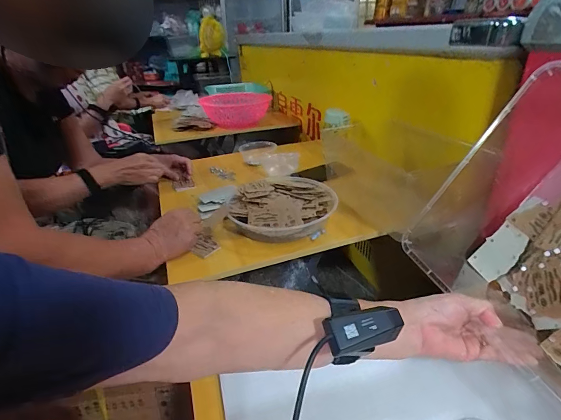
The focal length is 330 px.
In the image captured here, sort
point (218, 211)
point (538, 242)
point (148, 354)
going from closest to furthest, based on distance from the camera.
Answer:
point (148, 354)
point (538, 242)
point (218, 211)

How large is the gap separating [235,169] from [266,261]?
56.7 cm

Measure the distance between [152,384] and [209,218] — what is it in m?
0.34

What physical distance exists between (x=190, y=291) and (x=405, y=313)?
244mm

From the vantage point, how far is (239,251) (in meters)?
0.65

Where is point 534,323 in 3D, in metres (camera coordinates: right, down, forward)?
(0.334, 0.150, 0.438)

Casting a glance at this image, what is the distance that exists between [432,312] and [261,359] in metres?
0.20

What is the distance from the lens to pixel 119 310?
26.2 cm

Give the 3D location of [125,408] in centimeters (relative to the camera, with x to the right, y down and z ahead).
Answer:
(-26.3, 33.7, 56.5)

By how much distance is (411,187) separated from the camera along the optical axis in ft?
2.39

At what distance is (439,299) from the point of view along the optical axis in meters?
0.39

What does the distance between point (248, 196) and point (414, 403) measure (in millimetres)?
492

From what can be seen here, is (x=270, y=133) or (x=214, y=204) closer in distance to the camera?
(x=214, y=204)

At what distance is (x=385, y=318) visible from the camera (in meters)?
0.31

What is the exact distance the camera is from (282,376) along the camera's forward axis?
40.9 centimetres

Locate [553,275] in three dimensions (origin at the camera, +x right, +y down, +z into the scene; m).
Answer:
(0.362, 0.087, 0.440)

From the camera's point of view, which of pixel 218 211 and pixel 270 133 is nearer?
pixel 218 211

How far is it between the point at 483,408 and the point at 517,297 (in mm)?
175

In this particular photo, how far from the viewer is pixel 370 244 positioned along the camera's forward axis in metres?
1.36

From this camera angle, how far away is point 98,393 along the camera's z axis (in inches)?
21.64

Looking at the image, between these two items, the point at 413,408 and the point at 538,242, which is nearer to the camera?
the point at 413,408

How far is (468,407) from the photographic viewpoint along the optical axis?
1.233ft

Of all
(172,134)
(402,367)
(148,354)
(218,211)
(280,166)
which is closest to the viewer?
(148,354)
